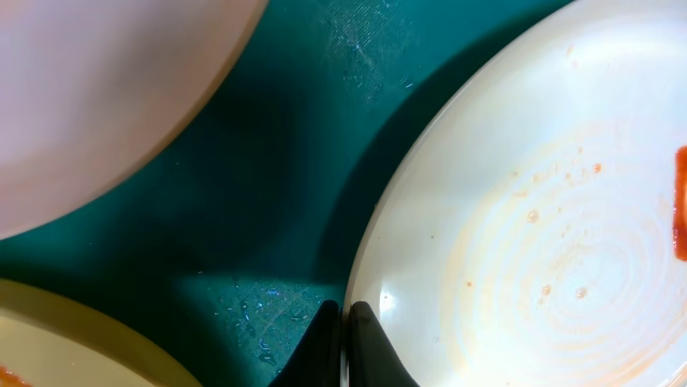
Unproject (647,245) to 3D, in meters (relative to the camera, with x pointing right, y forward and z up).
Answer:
(0.108, 0.122, -0.018)

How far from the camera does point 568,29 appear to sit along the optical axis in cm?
9.6

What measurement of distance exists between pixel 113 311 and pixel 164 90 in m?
0.065

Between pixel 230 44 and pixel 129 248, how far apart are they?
0.199ft

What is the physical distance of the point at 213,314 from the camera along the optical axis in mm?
104

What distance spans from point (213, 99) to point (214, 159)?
0.015 meters

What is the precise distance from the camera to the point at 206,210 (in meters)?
0.095

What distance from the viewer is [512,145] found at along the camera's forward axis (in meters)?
0.100

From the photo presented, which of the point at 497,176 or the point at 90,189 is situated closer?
the point at 90,189

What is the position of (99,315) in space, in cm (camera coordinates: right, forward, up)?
(-6.6, 9.3, -3.2)

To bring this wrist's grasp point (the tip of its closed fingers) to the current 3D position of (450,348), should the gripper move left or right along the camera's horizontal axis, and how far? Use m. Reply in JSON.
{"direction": "right", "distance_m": 0.036}

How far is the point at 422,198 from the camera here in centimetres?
10.0

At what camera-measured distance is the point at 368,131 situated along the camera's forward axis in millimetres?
95

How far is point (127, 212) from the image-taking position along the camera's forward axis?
9.2 cm

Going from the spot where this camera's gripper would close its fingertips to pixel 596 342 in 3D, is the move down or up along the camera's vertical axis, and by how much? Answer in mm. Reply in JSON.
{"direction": "down", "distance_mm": 22}

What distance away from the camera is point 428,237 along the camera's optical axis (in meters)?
0.103

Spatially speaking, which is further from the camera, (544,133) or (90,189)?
(544,133)

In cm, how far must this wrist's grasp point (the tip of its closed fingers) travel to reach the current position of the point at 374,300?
1.4

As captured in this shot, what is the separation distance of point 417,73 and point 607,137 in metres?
0.066

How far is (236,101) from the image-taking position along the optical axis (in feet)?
0.290

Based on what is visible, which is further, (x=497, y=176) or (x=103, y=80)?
(x=497, y=176)

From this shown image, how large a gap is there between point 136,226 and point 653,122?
0.158m

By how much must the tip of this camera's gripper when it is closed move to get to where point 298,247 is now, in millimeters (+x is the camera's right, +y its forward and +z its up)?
(-13, 7, 18)

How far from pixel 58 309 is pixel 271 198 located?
5.8 centimetres

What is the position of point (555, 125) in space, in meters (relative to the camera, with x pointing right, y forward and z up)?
(0.063, 0.103, 0.021)
